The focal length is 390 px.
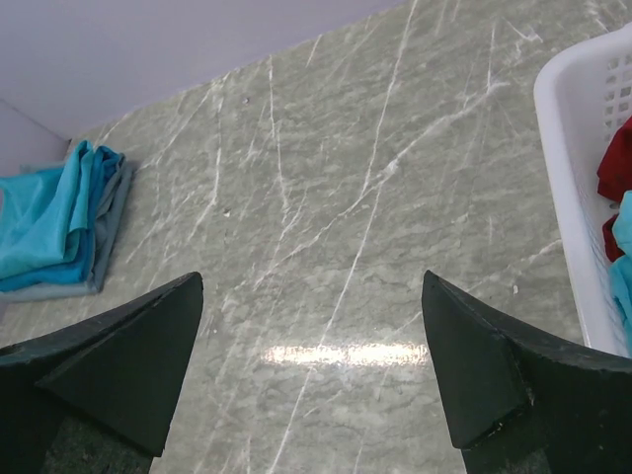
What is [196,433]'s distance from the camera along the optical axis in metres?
0.421

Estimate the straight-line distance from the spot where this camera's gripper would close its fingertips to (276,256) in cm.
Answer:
31.9

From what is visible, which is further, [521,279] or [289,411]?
[289,411]

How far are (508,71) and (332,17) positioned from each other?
11.07 inches

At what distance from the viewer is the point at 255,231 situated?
0.495 metres

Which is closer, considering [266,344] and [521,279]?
[521,279]

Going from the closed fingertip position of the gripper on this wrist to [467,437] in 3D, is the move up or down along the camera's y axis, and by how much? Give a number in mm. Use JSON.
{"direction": "down", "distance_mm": 35}

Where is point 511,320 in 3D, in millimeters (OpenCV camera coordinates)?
(47, 21, 97)

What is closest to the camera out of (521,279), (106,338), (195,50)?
(106,338)

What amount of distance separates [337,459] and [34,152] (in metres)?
0.896

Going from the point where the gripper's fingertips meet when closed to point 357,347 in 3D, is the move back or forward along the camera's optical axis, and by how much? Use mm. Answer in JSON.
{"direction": "forward", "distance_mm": 226}

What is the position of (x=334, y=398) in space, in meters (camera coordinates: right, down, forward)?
(0.010, 0.155, 0.367)

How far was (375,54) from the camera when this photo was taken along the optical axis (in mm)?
522

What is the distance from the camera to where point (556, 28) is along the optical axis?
16.23 inches

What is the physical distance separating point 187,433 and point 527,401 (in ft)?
1.459

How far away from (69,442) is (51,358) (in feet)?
0.060

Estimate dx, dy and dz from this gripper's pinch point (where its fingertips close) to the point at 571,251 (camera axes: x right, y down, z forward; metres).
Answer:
(0.153, -0.009, 0.081)

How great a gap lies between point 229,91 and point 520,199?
1.615 feet

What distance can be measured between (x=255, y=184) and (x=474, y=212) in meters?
0.289

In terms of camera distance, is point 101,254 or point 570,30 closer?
point 570,30

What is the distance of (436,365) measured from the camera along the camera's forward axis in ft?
0.425

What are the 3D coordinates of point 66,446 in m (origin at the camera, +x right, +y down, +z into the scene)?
(-0.049, 0.041, 0.074)

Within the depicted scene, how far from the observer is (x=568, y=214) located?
23.9 centimetres

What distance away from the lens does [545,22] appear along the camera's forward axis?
42.2 cm

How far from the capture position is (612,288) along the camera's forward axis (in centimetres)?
25.9

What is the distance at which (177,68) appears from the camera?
68.0 centimetres

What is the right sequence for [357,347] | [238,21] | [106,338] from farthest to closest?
[238,21], [357,347], [106,338]
